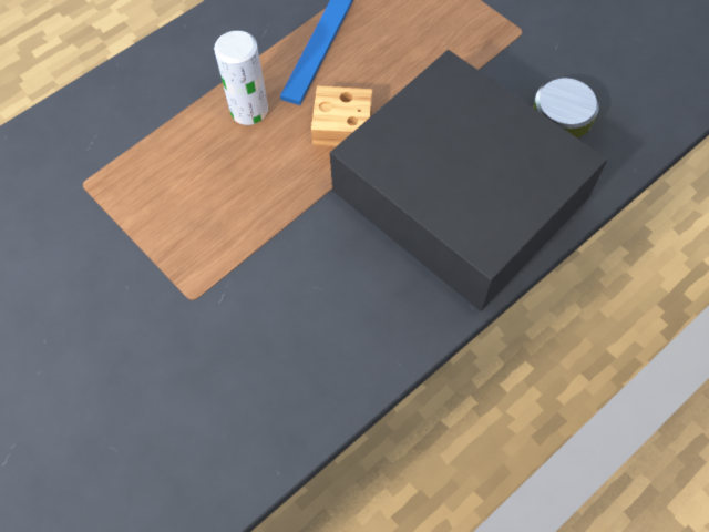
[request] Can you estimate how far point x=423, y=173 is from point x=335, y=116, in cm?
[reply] 17.5
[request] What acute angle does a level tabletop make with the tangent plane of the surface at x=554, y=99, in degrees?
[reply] 0
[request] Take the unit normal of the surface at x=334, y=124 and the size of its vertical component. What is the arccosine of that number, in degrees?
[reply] 2
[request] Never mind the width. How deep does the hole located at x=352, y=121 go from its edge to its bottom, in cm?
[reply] 1.3
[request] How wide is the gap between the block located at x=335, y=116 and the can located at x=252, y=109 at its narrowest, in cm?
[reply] 6.8
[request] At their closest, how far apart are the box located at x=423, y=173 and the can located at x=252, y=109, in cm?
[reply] 15.0
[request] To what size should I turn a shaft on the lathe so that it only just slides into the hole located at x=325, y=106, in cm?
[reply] 1.9
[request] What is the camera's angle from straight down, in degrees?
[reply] 26
